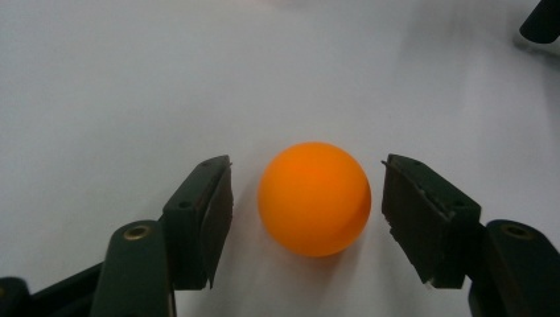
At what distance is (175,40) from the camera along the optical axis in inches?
6.98

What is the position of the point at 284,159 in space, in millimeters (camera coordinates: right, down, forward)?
(1, 0, 98)

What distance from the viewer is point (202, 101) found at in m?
0.15

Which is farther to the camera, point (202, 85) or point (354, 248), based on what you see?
point (202, 85)

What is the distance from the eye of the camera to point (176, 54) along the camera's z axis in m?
0.17

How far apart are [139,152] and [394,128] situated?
130 mm

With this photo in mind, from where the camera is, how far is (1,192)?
113 millimetres

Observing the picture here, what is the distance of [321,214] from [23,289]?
71 millimetres

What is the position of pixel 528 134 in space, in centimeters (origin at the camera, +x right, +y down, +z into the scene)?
(14.6, -1.5, 16.7)

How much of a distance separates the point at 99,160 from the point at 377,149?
131 mm

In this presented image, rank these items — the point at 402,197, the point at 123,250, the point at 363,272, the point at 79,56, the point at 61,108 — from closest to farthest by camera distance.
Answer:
the point at 123,250, the point at 402,197, the point at 363,272, the point at 61,108, the point at 79,56

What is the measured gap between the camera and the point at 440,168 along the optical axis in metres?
0.14

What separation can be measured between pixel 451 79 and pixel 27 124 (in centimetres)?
23.9

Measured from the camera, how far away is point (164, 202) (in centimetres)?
11.8

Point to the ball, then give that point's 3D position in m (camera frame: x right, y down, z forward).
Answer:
(313, 198), at (0.010, 0.012, 0.089)

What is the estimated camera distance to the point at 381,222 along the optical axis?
124 mm

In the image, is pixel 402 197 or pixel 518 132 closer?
pixel 402 197

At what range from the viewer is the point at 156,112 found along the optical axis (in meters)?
0.14
